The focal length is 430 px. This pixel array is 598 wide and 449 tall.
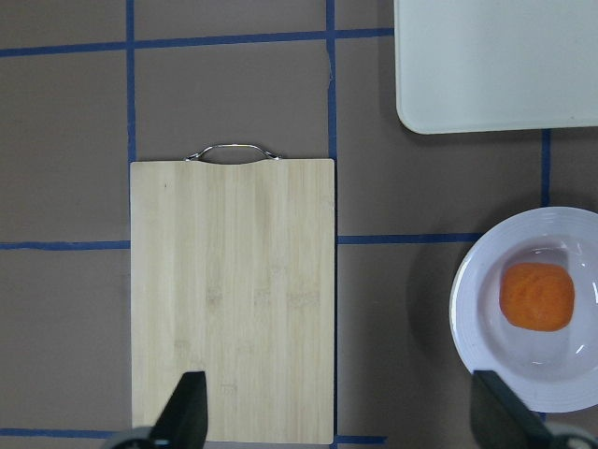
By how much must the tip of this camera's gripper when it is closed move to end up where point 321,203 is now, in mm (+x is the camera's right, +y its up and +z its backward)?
(10, 82, -349)

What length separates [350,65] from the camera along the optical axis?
0.508 meters

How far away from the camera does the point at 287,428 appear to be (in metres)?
0.519

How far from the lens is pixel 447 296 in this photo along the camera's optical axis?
518 millimetres

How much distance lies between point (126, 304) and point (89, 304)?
0.046 meters

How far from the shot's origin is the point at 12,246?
1.726 ft

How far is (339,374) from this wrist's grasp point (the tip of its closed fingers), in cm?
38.4

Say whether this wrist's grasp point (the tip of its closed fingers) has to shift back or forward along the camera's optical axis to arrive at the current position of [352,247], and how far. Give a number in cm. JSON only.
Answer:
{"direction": "forward", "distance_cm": 35.7}

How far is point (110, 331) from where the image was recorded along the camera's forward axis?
1.725ft

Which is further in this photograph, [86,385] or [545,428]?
[86,385]

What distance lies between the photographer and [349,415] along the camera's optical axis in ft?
1.721

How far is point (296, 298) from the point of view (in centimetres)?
51.2

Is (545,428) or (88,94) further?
(88,94)

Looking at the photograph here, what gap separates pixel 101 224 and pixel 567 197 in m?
0.557

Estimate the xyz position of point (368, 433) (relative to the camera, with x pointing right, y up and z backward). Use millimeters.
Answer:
(80, -255, -525)

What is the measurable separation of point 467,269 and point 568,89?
0.241 metres

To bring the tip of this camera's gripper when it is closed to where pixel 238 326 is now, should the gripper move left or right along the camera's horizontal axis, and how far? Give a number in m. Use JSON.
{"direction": "left", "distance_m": 0.088}

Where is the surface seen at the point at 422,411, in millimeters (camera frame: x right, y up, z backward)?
(145, -227, -523)

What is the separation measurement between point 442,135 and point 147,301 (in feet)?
1.320

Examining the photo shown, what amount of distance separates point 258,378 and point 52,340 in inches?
10.13

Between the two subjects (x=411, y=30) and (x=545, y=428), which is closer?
(x=545, y=428)

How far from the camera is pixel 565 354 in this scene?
19.66 inches

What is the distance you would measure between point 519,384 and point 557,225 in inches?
7.34

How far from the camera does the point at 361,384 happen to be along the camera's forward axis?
0.523 metres

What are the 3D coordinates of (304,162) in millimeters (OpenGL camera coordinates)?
(1, 72, -509)
